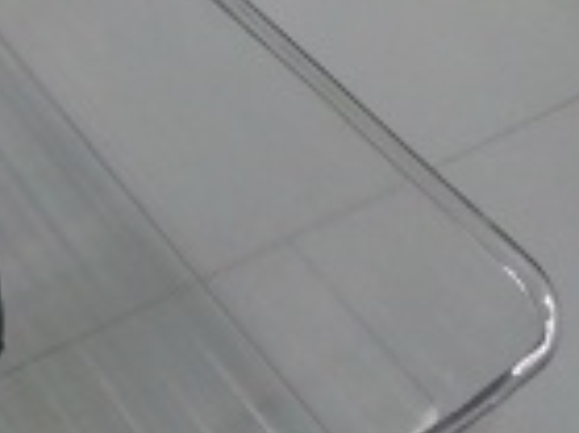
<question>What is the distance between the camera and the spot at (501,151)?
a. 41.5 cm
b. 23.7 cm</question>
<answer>b</answer>
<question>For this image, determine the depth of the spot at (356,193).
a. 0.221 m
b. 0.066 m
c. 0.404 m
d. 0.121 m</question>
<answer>a</answer>
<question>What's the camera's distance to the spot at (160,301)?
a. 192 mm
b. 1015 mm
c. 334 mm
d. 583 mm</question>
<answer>a</answer>
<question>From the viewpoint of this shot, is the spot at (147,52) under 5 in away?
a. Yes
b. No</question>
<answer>b</answer>
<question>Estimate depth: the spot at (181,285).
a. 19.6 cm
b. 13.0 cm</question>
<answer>a</answer>
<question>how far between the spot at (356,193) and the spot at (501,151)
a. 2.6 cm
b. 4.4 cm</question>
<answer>b</answer>
